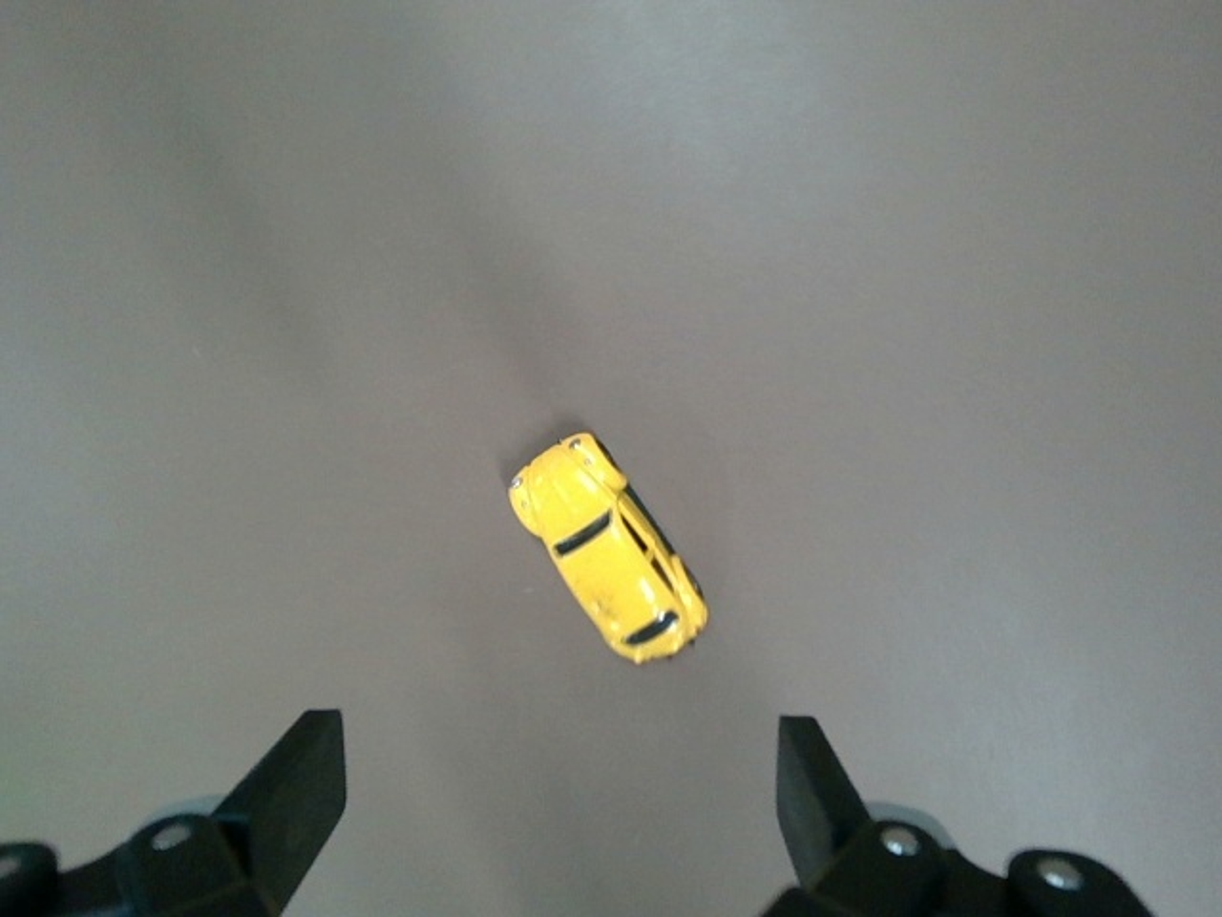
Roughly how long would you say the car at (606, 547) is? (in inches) 4.1
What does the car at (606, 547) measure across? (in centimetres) 4.5
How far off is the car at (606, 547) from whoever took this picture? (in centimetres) 30.2
